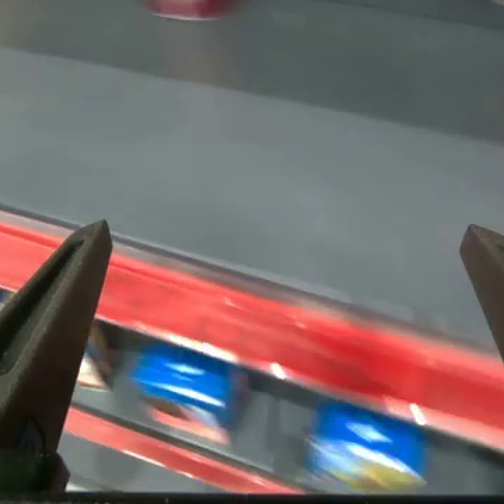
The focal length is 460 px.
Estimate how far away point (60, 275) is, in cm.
9.7
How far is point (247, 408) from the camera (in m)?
0.563
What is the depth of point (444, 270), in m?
0.207
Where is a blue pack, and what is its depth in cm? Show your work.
Location: (366, 445)
Opposite edges: (310, 444), (423, 454)
Apparent size = sqrt((423 - 310)**2 + (454 - 444)**2) = 113 px
Actual size ~ 10.7 cm
Distance = focal length * actual size / apparent size = 460 * 10.7 / 113 = 43.6 cm
